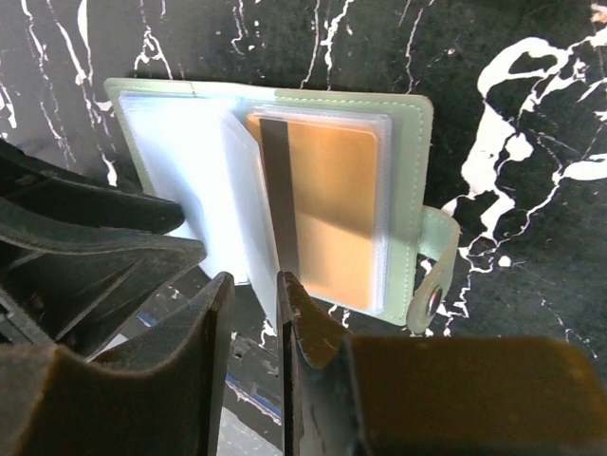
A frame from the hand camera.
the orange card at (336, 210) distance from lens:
172 mm
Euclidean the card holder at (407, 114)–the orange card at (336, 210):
49 mm
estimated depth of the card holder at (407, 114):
140 mm
